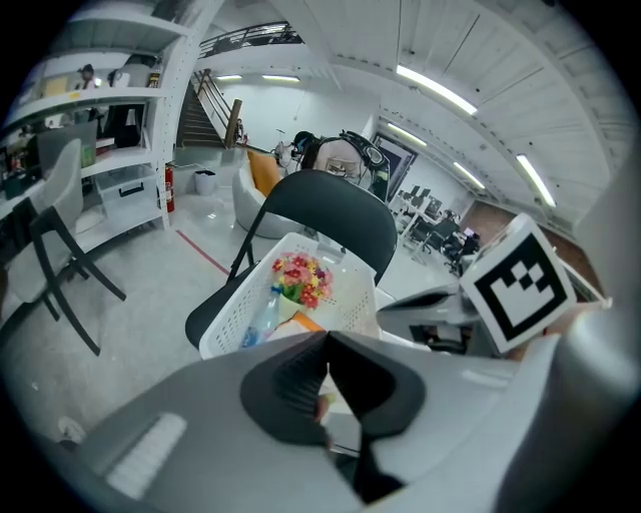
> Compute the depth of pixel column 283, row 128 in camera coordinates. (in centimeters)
340.2
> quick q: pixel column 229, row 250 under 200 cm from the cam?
yes
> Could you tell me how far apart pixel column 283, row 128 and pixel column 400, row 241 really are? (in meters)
4.293
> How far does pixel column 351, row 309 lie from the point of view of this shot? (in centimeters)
41.3
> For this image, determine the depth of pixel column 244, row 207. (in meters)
1.133
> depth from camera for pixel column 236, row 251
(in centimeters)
108.2
